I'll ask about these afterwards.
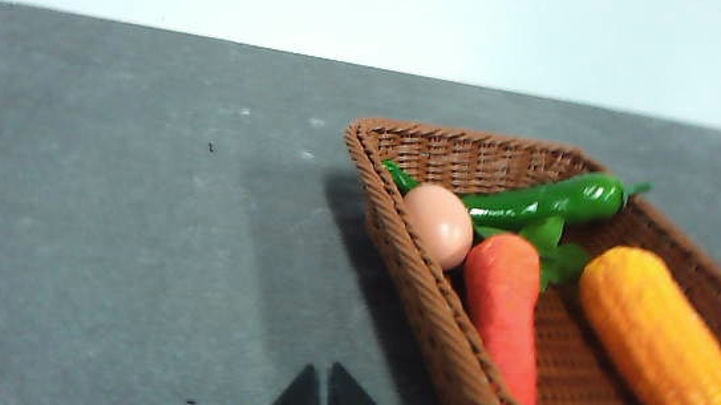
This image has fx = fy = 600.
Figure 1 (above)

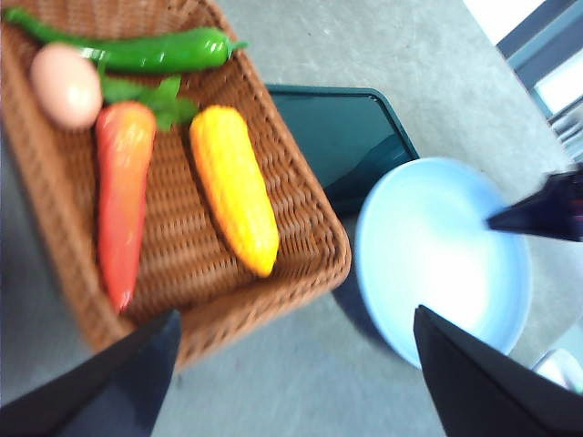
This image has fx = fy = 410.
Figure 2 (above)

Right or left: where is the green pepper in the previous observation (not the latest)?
right

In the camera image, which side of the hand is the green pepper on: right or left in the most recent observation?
left

